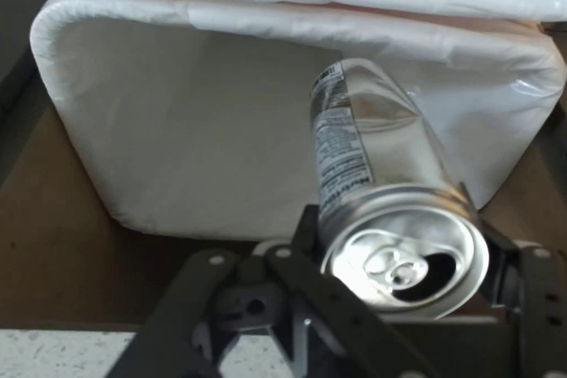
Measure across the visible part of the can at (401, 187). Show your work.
Real size ≈ 5.0 cm
Opposite edges: (318, 193), (461, 184)
Size in the image = √((461 − 318)² + (193 − 184)²) = 143 px
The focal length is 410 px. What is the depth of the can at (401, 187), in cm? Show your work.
Distance from the camera = focal length × real size / size in the image = 410 × 5.0 / 143 = 14.3 cm
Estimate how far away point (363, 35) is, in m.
0.252
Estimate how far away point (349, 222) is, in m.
0.132
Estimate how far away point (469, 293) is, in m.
0.140
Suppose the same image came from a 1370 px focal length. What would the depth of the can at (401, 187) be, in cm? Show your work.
Distance from the camera = focal length × real size / size in the image = 1370 × 5.0 / 143 = 47.9 cm
